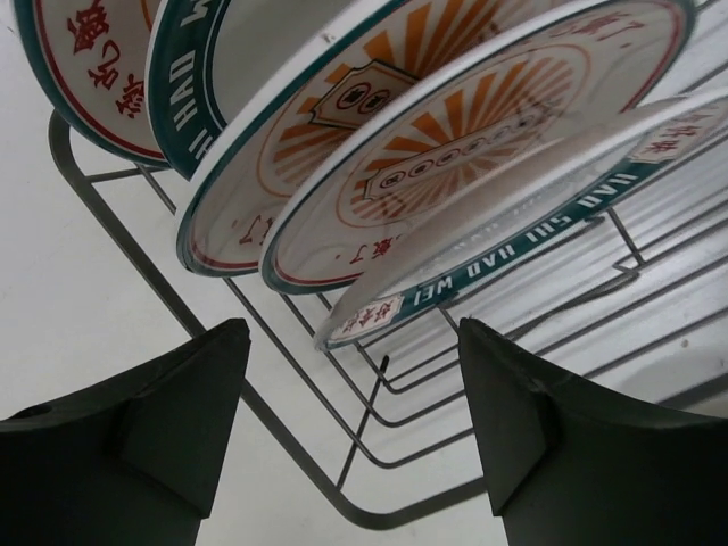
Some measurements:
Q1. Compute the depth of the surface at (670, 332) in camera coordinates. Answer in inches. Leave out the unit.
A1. 11.0

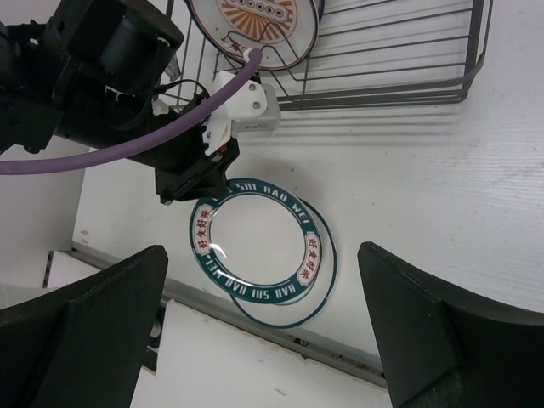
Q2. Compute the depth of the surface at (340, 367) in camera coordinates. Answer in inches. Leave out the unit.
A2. 16.0

